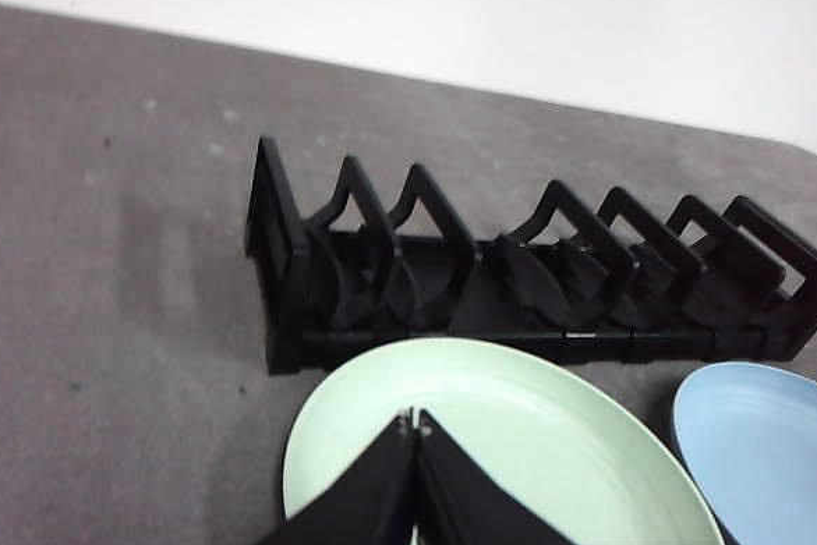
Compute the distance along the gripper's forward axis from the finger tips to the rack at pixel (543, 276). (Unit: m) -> The approach depth from the fingertips to the rack at pixel (543, 276) is about 0.303m.
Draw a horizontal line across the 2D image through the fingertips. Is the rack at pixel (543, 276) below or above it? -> In the 2D image, the rack at pixel (543, 276) is above the fingertips.
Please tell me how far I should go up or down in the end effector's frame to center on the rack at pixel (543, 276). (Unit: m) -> In the gripper's frame, the vertical correction needed to align with the rack at pixel (543, 276) is 0.064m down.
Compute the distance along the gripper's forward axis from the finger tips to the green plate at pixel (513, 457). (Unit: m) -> The approach depth from the fingertips to the green plate at pixel (513, 457) is about 0.168m.
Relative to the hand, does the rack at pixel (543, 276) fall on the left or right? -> From the hand's current position, the rack at pixel (543, 276) is to the right.
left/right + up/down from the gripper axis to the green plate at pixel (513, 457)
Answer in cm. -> Aligning the claw with the green plate at pixel (513, 457) in the end effector's frame takes 5.3cm to the right and 12.1cm down.
